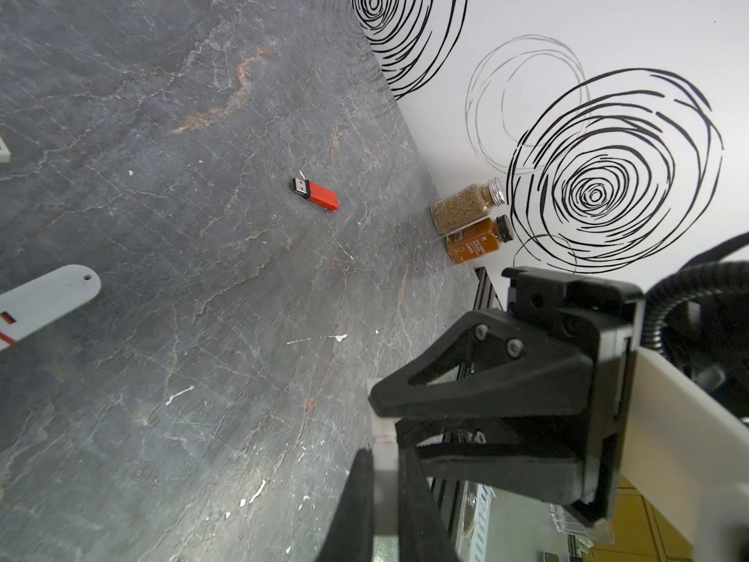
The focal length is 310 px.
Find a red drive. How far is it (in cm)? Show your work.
Position in the image: (310, 190)
Edge pixels: (292, 183), (338, 204)
Span in the image = √((338 − 292)² + (204 − 183)²) = 51 px
Actual span ≈ 5.0 cm
Depth = focal length × actual span ÷ span in the image = 310 × 5.0 ÷ 51 = 30.4 cm
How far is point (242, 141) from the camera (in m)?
0.256
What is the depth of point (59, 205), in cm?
15.4
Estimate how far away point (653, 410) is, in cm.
11.7
